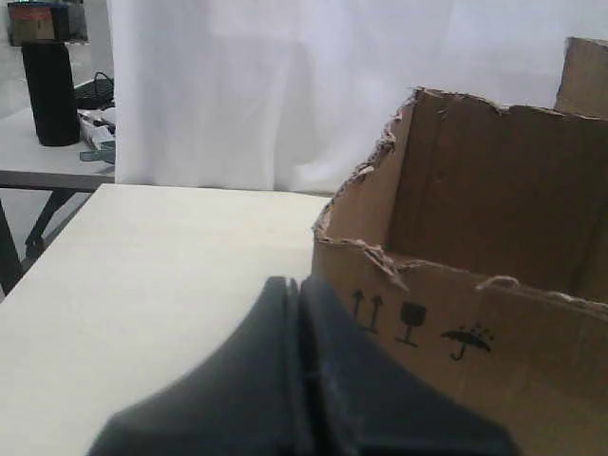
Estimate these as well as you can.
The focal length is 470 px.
please estimate depth for point (41, 239)
(in inches)
From the viewpoint of this photo, point (41, 239) is 41 in away.
please estimate depth for point (291, 264)
(in inches)
From the viewpoint of this photo, point (291, 264) is 21 in away.
please estimate depth for point (180, 196)
(in inches)
From the viewpoint of this photo, point (180, 196) is 27 in away.
please estimate depth for the black cylinder at pixel (50, 90)
(in inches)
From the viewpoint of this photo, the black cylinder at pixel (50, 90) is 34 in away.
